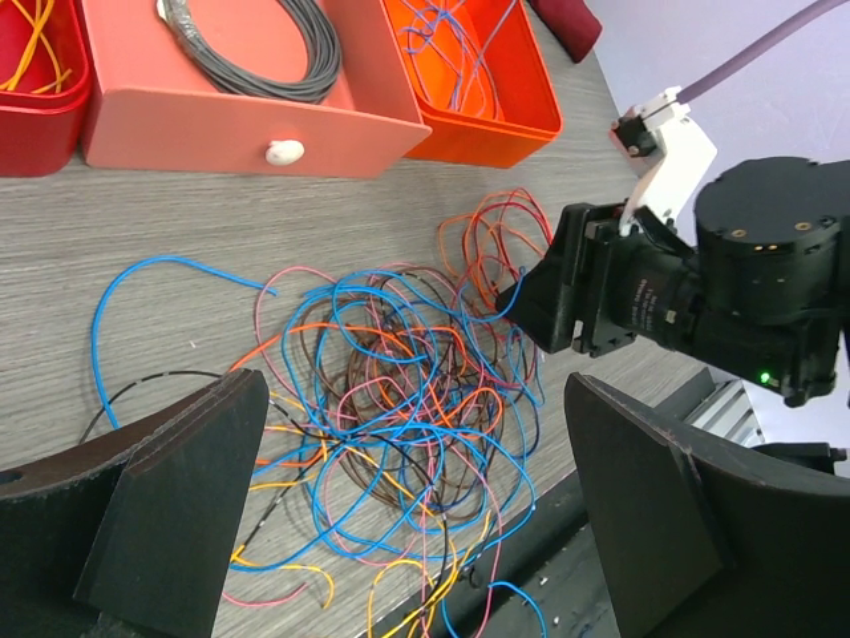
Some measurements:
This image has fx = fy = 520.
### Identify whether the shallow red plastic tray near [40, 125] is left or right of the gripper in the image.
Left.

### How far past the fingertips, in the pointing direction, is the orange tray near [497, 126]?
Approx. 28.6 cm.

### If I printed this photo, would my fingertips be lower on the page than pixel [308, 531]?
No.

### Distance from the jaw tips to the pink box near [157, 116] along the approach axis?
Approx. 13.9 cm.

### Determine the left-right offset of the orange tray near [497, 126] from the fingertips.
6.0 cm right.

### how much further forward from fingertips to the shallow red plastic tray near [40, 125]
Approx. 11.1 cm.

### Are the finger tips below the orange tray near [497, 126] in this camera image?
Yes.

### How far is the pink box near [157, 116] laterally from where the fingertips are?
11.6 cm left.

